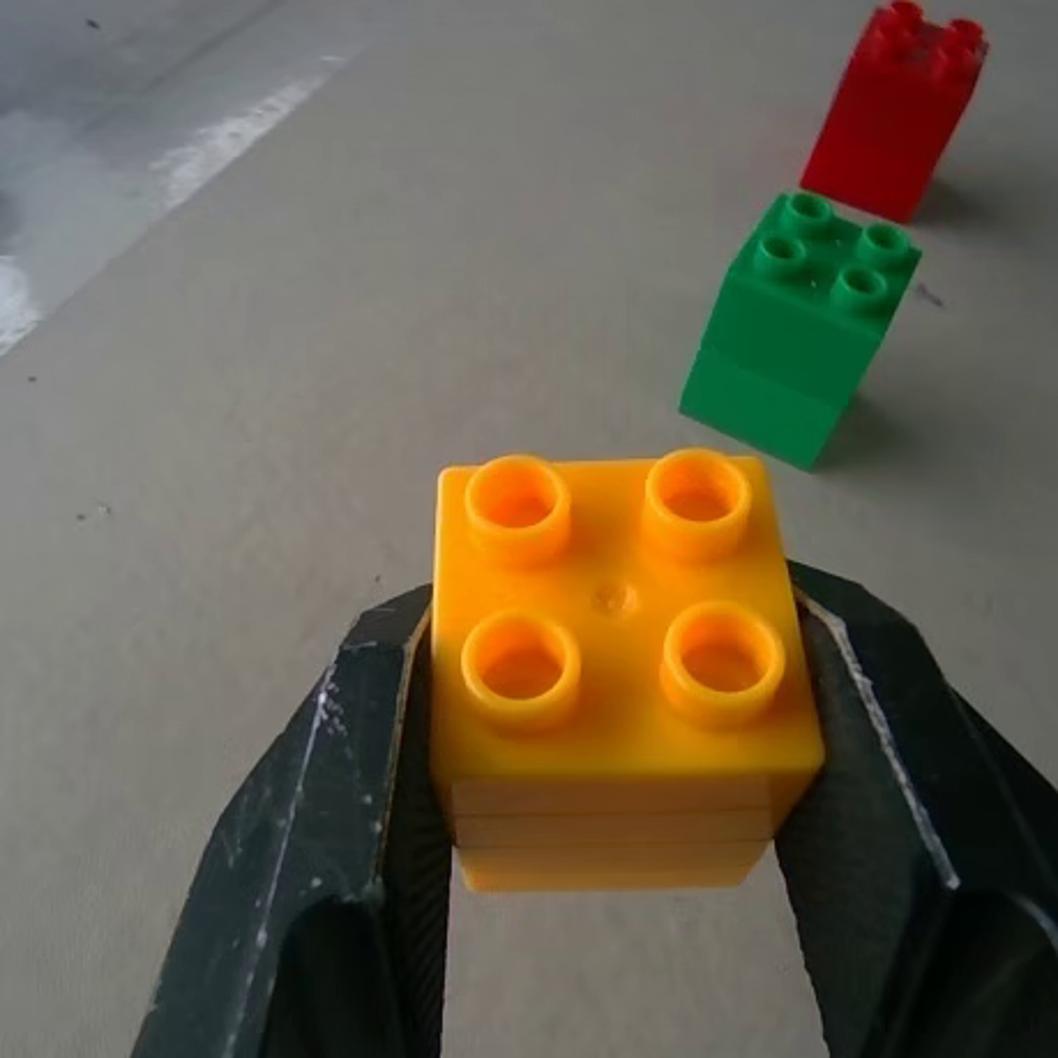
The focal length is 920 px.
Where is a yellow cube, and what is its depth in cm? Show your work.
Location: (618, 662)
Opposite edges: (435, 678), (806, 664)
Size in pixels = √((806 - 435)² + (678 - 664)²) = 371 px
True size ≈ 3.2 cm
Depth = focal length · true size / size in pixels = 920 · 3.2 / 371 = 7.9 cm
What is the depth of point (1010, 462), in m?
0.187
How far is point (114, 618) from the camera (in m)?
0.157
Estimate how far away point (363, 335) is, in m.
0.197
